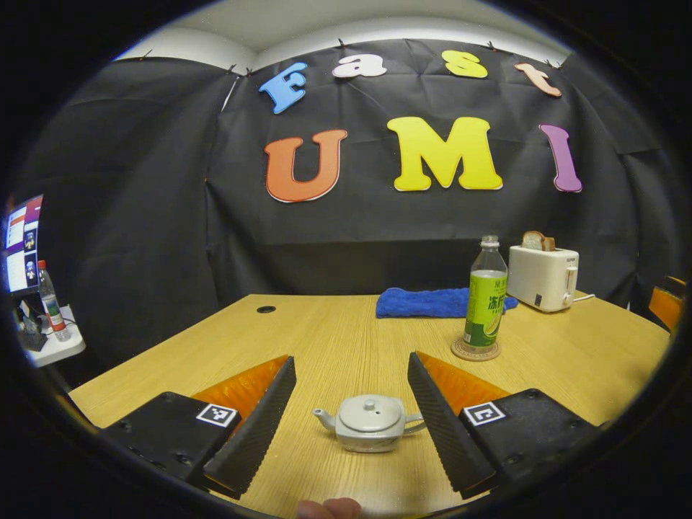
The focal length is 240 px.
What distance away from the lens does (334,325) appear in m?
0.47

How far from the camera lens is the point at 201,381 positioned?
0.24m

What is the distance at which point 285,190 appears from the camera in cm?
72.2

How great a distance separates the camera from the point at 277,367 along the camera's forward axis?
0.12 metres

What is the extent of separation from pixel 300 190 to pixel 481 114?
2.274 ft

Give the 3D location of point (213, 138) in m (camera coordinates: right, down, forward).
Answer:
(-0.578, -0.598, 0.745)

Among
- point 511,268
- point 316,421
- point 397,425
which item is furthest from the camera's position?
point 511,268

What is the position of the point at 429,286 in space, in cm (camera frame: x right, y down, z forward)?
(24.4, 8.8, 63.4)

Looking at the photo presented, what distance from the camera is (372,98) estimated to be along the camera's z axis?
619 millimetres

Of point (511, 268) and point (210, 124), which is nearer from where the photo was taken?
point (511, 268)

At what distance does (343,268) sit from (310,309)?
0.585 ft

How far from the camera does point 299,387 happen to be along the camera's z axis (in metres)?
0.25

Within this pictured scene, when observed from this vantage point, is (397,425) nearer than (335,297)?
Yes

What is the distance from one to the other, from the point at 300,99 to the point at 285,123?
14.7 centimetres

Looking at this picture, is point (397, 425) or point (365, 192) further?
point (365, 192)

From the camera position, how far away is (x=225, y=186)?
0.75m

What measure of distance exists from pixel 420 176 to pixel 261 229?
1.778ft

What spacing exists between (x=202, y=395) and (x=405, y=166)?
700mm

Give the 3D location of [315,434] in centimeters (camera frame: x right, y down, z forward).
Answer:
(-3.3, 20.0, 16.7)

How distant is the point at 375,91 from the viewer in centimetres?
61.5

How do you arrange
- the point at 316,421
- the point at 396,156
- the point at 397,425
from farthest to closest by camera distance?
the point at 396,156, the point at 316,421, the point at 397,425

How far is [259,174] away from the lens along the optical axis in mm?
742

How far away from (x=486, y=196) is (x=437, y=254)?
0.836ft
